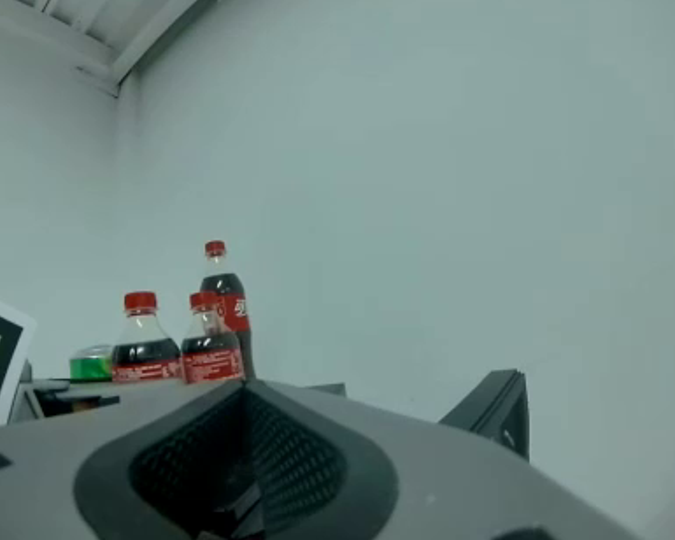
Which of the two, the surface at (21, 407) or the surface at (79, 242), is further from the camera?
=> The surface at (79, 242).
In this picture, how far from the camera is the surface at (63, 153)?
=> About 69cm.
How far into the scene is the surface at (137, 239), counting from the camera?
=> About 87cm.
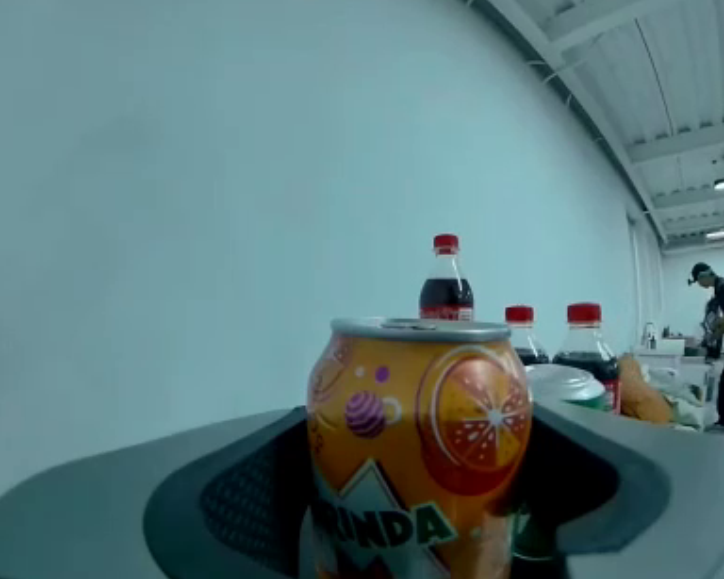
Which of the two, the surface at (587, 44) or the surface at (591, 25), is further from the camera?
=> The surface at (587, 44).
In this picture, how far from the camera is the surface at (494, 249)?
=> About 92cm.
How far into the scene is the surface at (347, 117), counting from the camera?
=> About 65cm.
